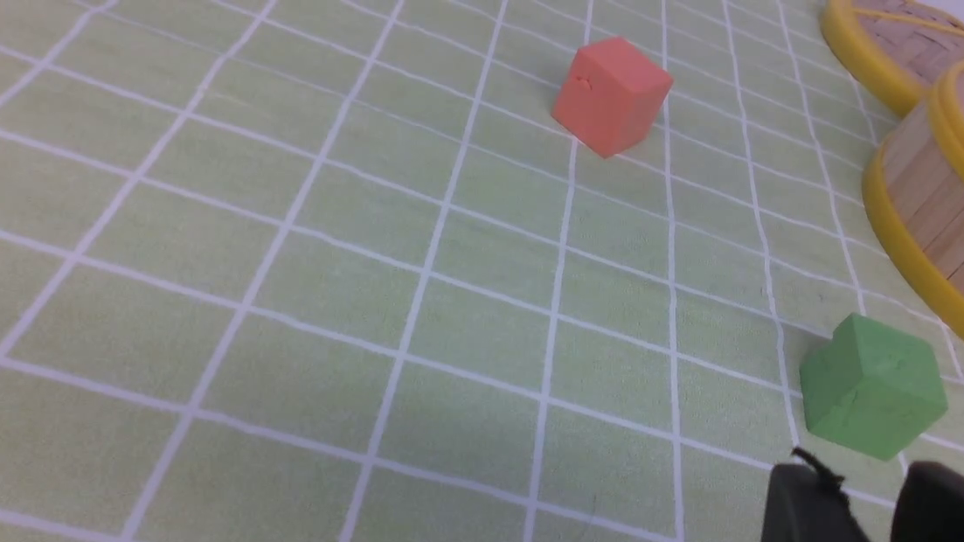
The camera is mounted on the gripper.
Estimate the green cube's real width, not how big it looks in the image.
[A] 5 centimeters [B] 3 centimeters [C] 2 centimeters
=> A
